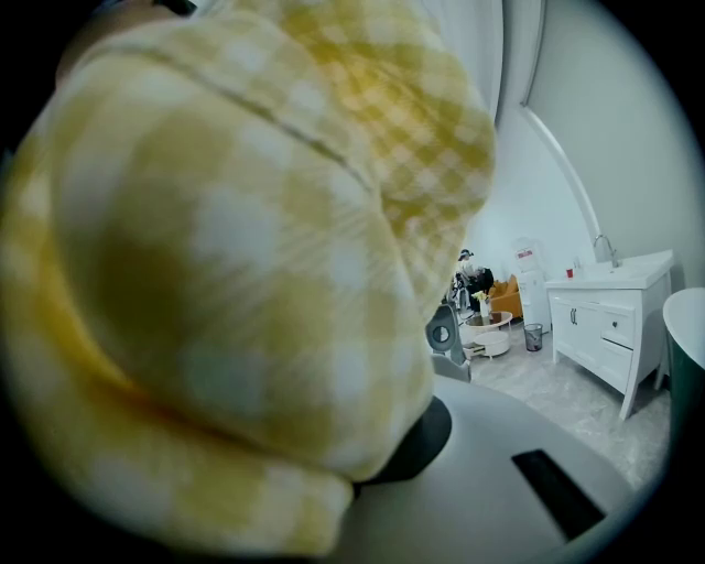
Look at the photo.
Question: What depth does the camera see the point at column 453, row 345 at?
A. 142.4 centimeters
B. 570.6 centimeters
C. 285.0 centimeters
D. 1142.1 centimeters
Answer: A

